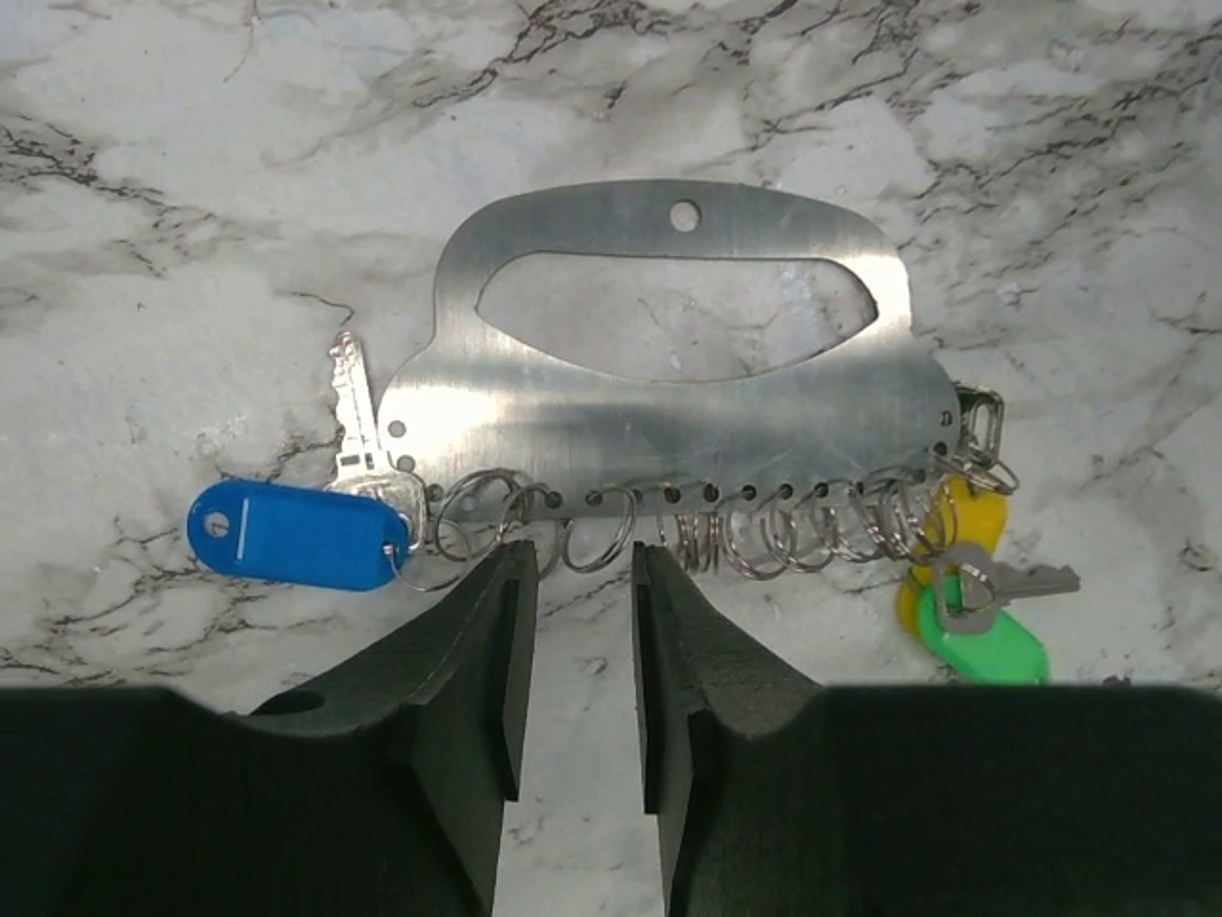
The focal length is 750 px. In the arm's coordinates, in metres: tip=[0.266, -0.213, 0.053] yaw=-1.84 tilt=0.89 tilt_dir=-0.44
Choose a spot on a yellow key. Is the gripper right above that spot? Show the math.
Yellow key: at (978, 511)
Spot straight below the gripper: (559, 542)
Gap right in the picture ≈ 0.116 m
Gap up in the picture ≈ 0.006 m
Picture right, in the arm's axes = (cos(yaw), sin(yaw)) = (cos(-1.84), sin(-1.84)) = (-0.266, -0.964)
Picture up, in the arm's axes = (-sin(yaw), cos(yaw)) = (0.964, -0.266)
Move = gap right * picture right + gap up * picture up = 0.116 * (-0.266, -0.964) + 0.006 * (0.964, -0.266) = (-0.025, -0.113) m
New position = tip + move = (0.266, -0.213) + (-0.025, -0.113) = (0.241, -0.326) m
Length of the move = sqrt((-0.025)^2 + (-0.113)^2) = 0.116 m
Lined up (within 0.02 m)? 0.116 >= 0.02, so no
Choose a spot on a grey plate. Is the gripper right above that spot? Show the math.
Grey plate: at (482, 400)
Spot straight below the gripper: (559, 542)
Gap right in the picture ≈ -0.019 m
Gap up in the picture ≈ 0.034 m
Picture right, in the arm's axes = (cos(yaw), sin(yaw)) = (cos(-1.84), sin(-1.84)) = (-0.266, -0.964)
Picture up, in the arm's axes = (-sin(yaw), cos(yaw)) = (0.964, -0.266)
Move = gap right * picture right + gap up * picture up = -0.019 * (-0.266, -0.964) + 0.034 * (0.964, -0.266) = (0.038, 0.009) m
New position = tip + move = (0.266, -0.213) + (0.038, 0.009) = (0.304, -0.204) m
Length of the move = sqrt(0.038^2 + 0.009^2) = 0.039 m
Lined up (within 0.02 m)? 0.039 >= 0.02, so no
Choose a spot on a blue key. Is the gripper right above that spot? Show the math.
Blue key: at (256, 530)
Spot straight below the gripper: (559, 542)
Gap right in the picture ≈ -0.070 m
Gap up in the picture ≈ 0.005 m
Picture right, in the arm's axes = (cos(yaw), sin(yaw)) = (cos(-1.84), sin(-1.84)) = (-0.266, -0.964)
Picture up, in the arm's axes = (-sin(yaw), cos(yaw)) = (0.964, -0.266)
Move = gap right * picture right + gap up * picture up = -0.070 * (-0.266, -0.964) + 0.005 * (0.964, -0.266) = (0.023, 0.066) m
New position = tip + move = (0.266, -0.213) + (0.023, 0.066) = (0.289, -0.147) m
Length of the move = sqrt(0.023^2 + 0.066^2) = 0.070 m
Lined up (within 0.02 m)? 0.070 >= 0.02, so no
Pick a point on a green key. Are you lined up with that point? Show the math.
Green key: at (1003, 654)
Spot straight below the gripper: (559, 542)
Gap right in the picture ≈ 0.121 m
Gap up in the picture ≈ -0.034 m
Picture right, in the arm's axes = (cos(yaw), sin(yaw)) = (cos(-1.84), sin(-1.84)) = (-0.266, -0.964)
Picture up, in the arm's axes = (-sin(yaw), cos(yaw)) = (0.964, -0.266)
Move = gap right * picture right + gap up * picture up = 0.121 * (-0.266, -0.964) + (-0.034) * (0.964, -0.266) = (-0.065, -0.108) m
New position = tip + move = (0.266, -0.213) + (-0.065, -0.108) = (0.201, -0.321) m
Length of the move = sqrt((-0.065)^2 + (-0.108)^2) = 0.126 m
Lined up (within 0.02 m)? 0.126 >= 0.02, so no
